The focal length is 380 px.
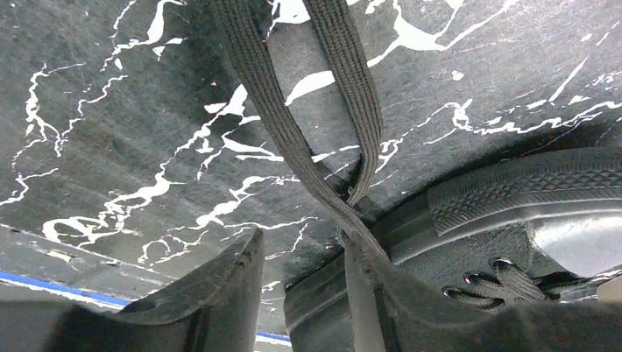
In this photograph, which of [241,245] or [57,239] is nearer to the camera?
[241,245]

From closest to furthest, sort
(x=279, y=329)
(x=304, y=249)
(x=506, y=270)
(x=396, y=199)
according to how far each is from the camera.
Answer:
(x=506, y=270) < (x=396, y=199) < (x=304, y=249) < (x=279, y=329)

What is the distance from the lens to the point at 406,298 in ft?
0.261

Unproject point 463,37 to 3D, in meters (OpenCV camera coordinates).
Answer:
(0.047, -0.042, 0.117)

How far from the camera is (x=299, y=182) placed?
0.565 feet

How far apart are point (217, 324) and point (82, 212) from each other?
0.457 feet

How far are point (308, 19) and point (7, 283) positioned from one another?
0.257 meters

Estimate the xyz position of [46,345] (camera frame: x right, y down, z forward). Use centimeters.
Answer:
(-2.2, 1.4, 3.1)

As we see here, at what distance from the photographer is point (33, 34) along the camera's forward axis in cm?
10.5

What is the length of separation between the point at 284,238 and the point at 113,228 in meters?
0.090

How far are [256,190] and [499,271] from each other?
11.6 cm

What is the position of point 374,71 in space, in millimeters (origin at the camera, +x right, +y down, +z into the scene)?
(21, -34, 125)

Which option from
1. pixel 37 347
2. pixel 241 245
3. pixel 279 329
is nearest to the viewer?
pixel 37 347

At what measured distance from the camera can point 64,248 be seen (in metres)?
0.212

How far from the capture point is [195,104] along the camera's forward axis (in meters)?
0.131

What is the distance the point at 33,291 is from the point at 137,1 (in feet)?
0.790

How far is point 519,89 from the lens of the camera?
0.137 metres

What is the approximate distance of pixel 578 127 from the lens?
155mm

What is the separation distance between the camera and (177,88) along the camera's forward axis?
124 millimetres

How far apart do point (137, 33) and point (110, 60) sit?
0.014 metres

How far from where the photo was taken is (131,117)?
13.3 cm

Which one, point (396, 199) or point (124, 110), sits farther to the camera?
point (396, 199)
